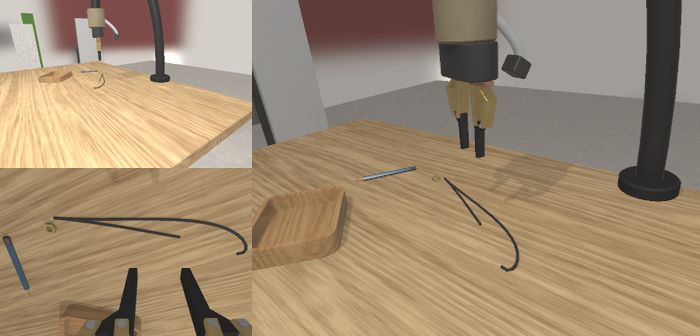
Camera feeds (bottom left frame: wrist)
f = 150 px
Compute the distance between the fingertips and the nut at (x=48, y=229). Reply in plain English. Straight-line range from the fingertips to the nut at (x=48, y=229): 16.9 centimetres.
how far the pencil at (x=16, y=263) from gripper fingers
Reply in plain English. Distance from the fingertips to the pencil at (x=16, y=263): 23.2 centimetres.
